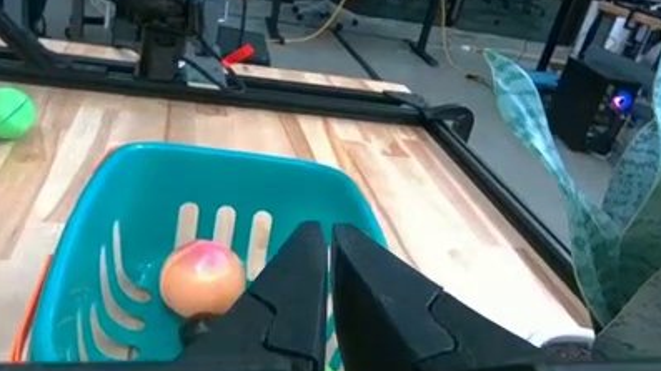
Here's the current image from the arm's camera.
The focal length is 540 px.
Q: What's the depth of the spot at pixel x=227, y=222 in this frame?
(A) 207.6 centimetres
(B) 46.5 centimetres
(C) 98.3 centimetres
A: (B)
Q: Looking at this photo, what's the depth of the spot at pixel x=645, y=306?
(A) 9.1 centimetres
(B) 46.9 centimetres
(C) 15.7 centimetres
(D) 27.1 centimetres
A: (D)
Q: depth from camera for the spot at pixel x=531, y=242
(A) 67.6 centimetres
(B) 46.0 centimetres
(C) 31.4 centimetres
(D) 99.3 centimetres
A: (A)
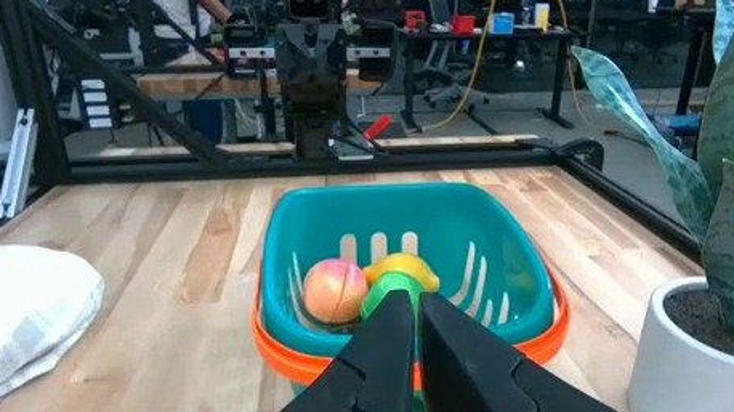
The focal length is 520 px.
Q: What's the depth of the spot at pixel x=318, y=223 in this frame?
(A) 34.0 centimetres
(B) 53.0 centimetres
A: (B)
Q: Looking at this photo, what's the depth of the spot at pixel x=571, y=303?
(A) 87.9 centimetres
(B) 54.7 centimetres
A: (B)
Q: depth from camera for the spot at pixel x=470, y=71
(A) 176.4 centimetres
(B) 837.5 centimetres
(C) 384.4 centimetres
A: (C)
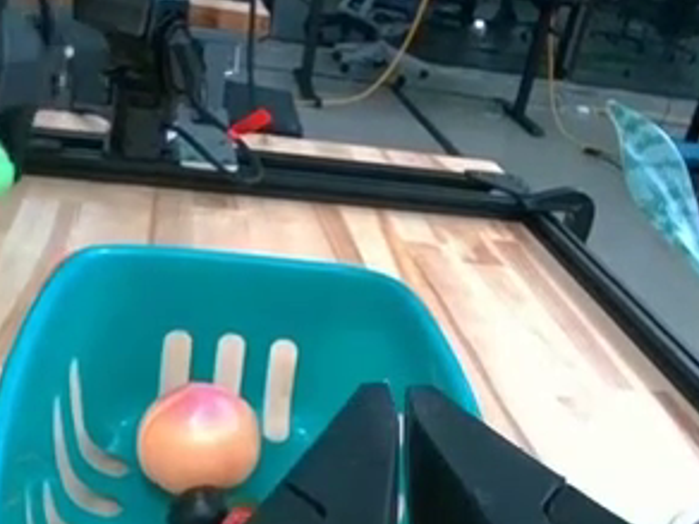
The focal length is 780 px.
Q: What's the depth of the spot at pixel x=604, y=168 in this frame?
(A) 1084.5 centimetres
(B) 359.1 centimetres
(C) 624.0 centimetres
(D) 1884.7 centimetres
A: (B)
Q: Looking at this photo, what's the depth of the spot at pixel x=278, y=333?
(A) 46.2 centimetres
(B) 24.4 centimetres
A: (A)
Q: depth from camera for the spot at pixel x=128, y=489
(A) 73.8 centimetres
(B) 40.6 centimetres
(C) 12.3 centimetres
(D) 22.3 centimetres
A: (B)
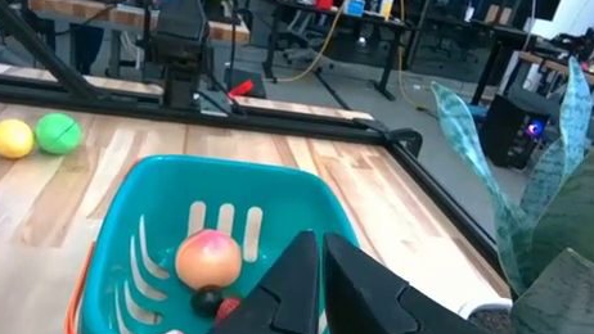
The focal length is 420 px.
Q: What's the depth of the spot at pixel x=432, y=43 in this frame?
(A) 274.1 centimetres
(B) 464.7 centimetres
(C) 95.3 centimetres
(D) 161.6 centimetres
A: (B)
Q: Looking at this photo, what's the depth of the spot at pixel x=502, y=157?
(A) 1293.2 centimetres
(B) 307.5 centimetres
(C) 150.0 centimetres
(D) 630.6 centimetres
A: (B)
Q: depth from camera for the spot at pixel x=296, y=201
(A) 83.1 centimetres
(B) 46.0 centimetres
(C) 149.9 centimetres
(D) 25.5 centimetres
A: (B)
